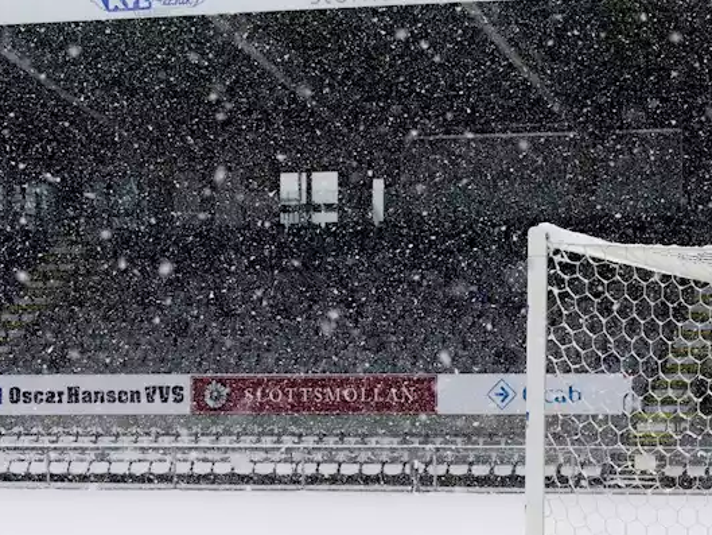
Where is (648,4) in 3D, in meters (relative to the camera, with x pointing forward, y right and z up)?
(21.74, 4.01, 3.60)

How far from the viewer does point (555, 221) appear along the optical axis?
2780 centimetres

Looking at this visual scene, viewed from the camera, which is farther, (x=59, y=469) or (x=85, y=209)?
(x=85, y=209)

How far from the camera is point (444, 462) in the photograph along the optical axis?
69.9 ft

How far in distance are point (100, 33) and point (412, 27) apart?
4.77 m

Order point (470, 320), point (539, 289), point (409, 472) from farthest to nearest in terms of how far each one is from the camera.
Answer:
1. point (470, 320)
2. point (409, 472)
3. point (539, 289)

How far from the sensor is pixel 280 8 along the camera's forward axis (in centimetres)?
2152

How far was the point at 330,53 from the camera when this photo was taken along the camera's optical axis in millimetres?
24348

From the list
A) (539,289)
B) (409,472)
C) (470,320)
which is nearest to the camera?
(539,289)

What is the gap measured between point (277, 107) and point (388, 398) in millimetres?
7170

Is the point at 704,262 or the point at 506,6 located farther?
the point at 506,6

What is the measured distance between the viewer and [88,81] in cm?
2617

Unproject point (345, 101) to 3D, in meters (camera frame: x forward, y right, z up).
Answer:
(27.27, -0.19, 2.87)

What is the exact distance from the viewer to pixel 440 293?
27153mm

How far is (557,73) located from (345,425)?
6725 millimetres

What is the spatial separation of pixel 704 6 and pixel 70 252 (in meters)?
13.1

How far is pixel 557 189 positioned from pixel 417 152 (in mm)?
2673

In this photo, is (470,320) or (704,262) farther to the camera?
(470,320)

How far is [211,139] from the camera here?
96.3 ft

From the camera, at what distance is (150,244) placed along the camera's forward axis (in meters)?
29.0

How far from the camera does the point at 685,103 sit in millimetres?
26567

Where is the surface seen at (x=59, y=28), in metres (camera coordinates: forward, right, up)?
(23.57, -4.45, 3.57)

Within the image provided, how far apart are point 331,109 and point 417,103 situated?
5.47 feet
